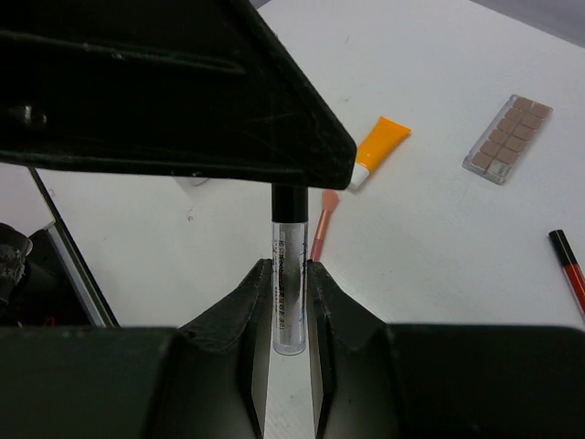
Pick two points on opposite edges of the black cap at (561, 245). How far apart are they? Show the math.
Physical span ≈ 3.6 cm
Endpoints: (555, 231), (569, 264)
Apparent span = √((569 − 555)² + (264 − 231)²) = 36 px
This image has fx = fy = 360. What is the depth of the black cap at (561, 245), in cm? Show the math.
Distance from the camera = focal length × physical span / apparent span = 360 × 3.6 / 36 = 36.0 cm
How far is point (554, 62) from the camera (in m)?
0.482
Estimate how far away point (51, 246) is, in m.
0.469
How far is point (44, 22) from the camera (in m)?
0.074
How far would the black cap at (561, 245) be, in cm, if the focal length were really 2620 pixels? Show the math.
Distance from the camera = focal length × physical span / apparent span = 2620 × 3.6 / 36 = 262.0 cm
